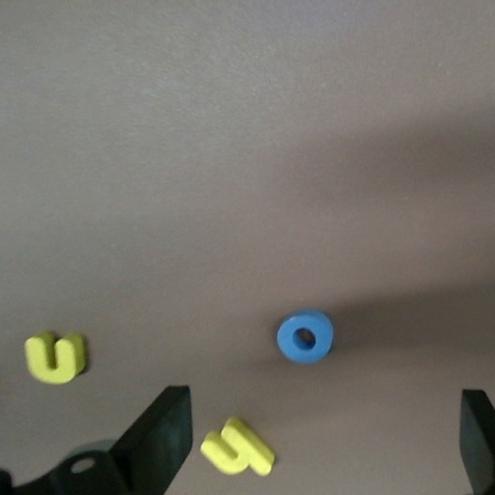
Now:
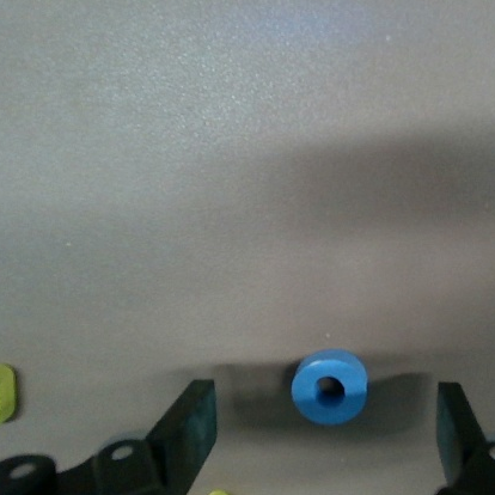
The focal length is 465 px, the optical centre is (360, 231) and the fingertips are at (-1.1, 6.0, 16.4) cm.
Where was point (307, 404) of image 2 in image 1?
[289, 349]
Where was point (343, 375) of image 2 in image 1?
[313, 326]
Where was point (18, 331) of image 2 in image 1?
[83, 308]
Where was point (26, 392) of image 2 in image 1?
[93, 352]
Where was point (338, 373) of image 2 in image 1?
[309, 325]
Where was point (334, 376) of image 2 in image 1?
[306, 327]
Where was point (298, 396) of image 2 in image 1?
[282, 343]
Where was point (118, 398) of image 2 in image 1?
[155, 354]
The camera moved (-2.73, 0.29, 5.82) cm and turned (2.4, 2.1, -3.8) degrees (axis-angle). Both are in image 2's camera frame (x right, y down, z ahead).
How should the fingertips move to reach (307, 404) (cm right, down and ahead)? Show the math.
In image 1: (289, 349)
Lens distortion: small
With the camera's turn undone = (289, 349) rotated by (-2.4, -2.1, 3.8) degrees = (262, 365)
Parallax in x = 262 - 307 = -45 px
Pixels from centre = 262 - 360 = -98 px
Depth = (focal length · move right - pixels from centre · move ahead) / parallax = (465 · (-2.73) - (-98) · 5.82) / (-45) = (-1269.45 - (-570.36)) / (-45) = -699.09 / (-45) = 15.5 cm
Right of the camera = (x - centre x) · depth / focal length = (307 - 360) · 15.5 / 465 = -1.8 cm
Down from the camera = (y - centre y) · depth / focal length = (404 - 231) · 15.5 / 465 = 5.8 cm
From the fingertips = (right, down, depth) - fingertips = (-1.8, 5.8, 15.5) - (-1.1, 6.0, 16.4) = (-0.7, -0.2, -0.9) cm
Between the fingers? yes
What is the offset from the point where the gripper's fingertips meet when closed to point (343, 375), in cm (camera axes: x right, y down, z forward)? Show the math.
In image 1: (313, 326)
Lens distortion: small
With the camera's turn undone = (313, 326) rotated by (-2.4, -2.1, 3.8) degrees = (288, 343)
Parallax in x = 288 - 343 = -55 px
Pixels from centre = 288 - 360 = -72 px
Depth = (focal length · move right - pixels from centre · move ahead) / parallax = (465 · (-2.73) - (-72) · 5.82) / (-55) = (-1269.45 - (-419.04)) / (-55) = -850.41 / (-55) = 15.5 cm
Right of the camera = (x - centre x) · depth / focal length = (343 - 360) · 15.5 / 465 = -0.6 cm
Down from the camera = (y - centre y) · depth / focal length = (375 - 231) · 15.5 / 465 = 4.8 cm
From the fingertips = (right, down, depth) - fingertips = (-0.6, 4.8, 15.5) - (-1.1, 6.0, 16.4) = (0.5, -1.2, -0.9) cm
Between the fingers? maybe
